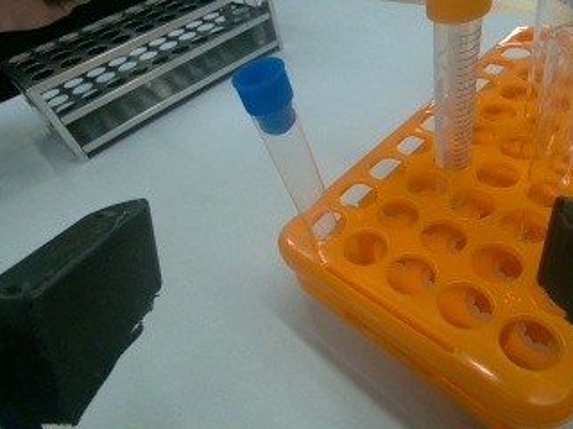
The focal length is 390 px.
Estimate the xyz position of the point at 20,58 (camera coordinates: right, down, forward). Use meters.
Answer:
(-0.237, -0.141, 0.369)

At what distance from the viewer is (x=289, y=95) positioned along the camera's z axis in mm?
117

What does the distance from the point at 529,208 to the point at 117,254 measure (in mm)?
152

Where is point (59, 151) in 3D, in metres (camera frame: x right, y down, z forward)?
(-0.214, -0.061, 0.388)

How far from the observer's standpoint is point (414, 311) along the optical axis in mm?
133

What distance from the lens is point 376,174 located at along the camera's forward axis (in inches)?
8.22

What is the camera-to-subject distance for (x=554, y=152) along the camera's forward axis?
0.456 feet

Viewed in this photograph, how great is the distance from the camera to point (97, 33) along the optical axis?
0.382m

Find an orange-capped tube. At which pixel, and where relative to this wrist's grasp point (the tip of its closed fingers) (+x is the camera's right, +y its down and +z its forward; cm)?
(459, 81), offset (4.7, -5.7, 3.0)

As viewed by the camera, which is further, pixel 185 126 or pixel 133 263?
pixel 185 126

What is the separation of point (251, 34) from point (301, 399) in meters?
0.374

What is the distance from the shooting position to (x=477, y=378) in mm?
115

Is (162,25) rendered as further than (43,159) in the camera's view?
No

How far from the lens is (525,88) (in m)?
0.207

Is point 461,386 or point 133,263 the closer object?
point 133,263

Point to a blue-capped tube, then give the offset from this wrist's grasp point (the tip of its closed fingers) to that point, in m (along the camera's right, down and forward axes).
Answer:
[285, 152], offset (-0.019, -0.027, 0.021)

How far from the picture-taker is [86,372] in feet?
0.220

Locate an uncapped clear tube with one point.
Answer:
(568, 99)

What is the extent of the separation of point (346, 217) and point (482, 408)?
0.089 meters

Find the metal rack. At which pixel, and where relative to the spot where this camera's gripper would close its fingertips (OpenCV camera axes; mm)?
(138, 61), offset (-157, -151, 267)

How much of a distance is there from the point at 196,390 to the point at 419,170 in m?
0.148
